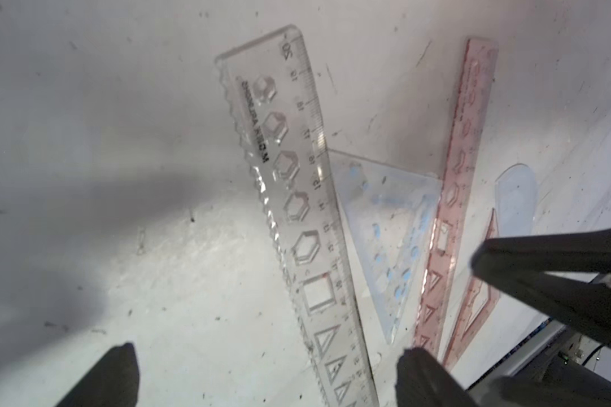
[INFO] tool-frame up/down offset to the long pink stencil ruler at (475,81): up by 31 millimeters
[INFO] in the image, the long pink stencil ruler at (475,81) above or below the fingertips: above
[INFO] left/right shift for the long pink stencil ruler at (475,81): right by 103 millimeters
